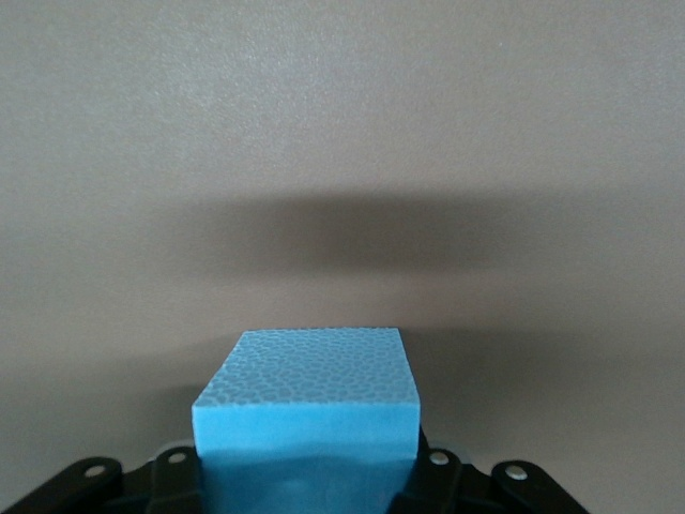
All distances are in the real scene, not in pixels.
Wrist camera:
- line length pixel 406,159 to pixel 50,398: 16.5cm.
- distance camera to pixel 240,341: 14.7cm.
- depth to pixel 244,236: 14.7cm.
